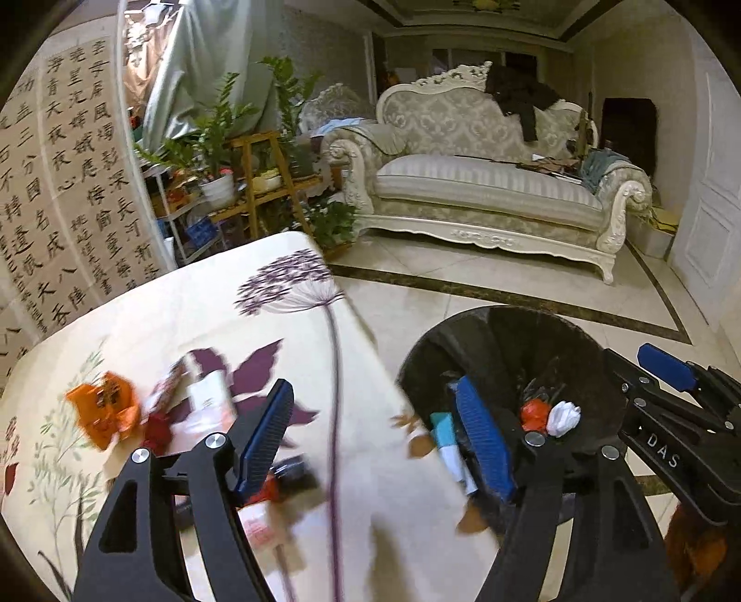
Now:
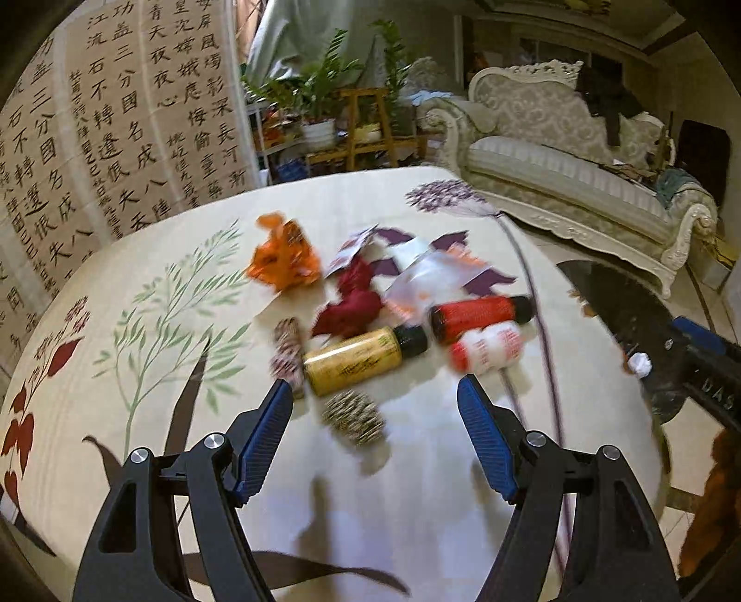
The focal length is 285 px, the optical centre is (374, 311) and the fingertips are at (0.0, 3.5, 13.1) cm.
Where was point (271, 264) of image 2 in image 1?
[89, 429]
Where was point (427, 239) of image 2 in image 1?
[235, 363]
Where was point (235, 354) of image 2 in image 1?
[95, 500]
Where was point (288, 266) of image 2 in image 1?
[102, 430]
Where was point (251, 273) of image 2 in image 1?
[85, 432]
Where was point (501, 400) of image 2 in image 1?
[270, 574]
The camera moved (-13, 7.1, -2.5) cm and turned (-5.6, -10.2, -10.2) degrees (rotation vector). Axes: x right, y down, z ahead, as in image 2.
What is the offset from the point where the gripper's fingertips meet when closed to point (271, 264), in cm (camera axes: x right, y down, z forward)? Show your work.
Match in image 1: (89, 429)
Lens distortion: too large to triangulate
Estimated depth ≈ 18.6 cm
Right of the camera ≈ -7.1 cm
Down from the camera ≈ -3.2 cm
Offset = (right, down, depth) - fingertips = (-7.1, -3.2, 18.6) - (0.0, 3.5, 13.1) = (-7.1, -6.7, 5.5) cm
Between the fingers? no
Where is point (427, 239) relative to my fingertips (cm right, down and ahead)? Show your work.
Match in image 1: (235, 363)
Lens distortion: too large to triangulate
Estimated depth ≈ 26.1 cm
Right of the camera ≈ 5.1 cm
Down from the camera ≈ -6.8 cm
Offset = (right, down, depth) - fingertips = (5.1, -6.8, 26.1) - (0.0, 3.5, 13.1) = (5.1, -10.3, 13.0) cm
Between the fingers? no
